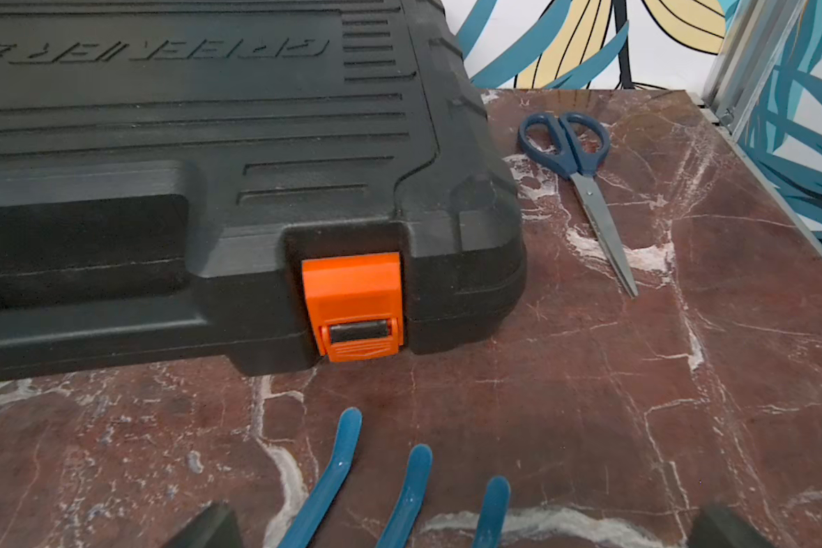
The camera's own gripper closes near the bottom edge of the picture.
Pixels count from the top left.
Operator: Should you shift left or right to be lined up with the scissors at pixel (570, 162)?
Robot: Right
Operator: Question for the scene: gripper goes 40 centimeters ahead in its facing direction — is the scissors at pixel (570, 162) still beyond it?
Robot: No
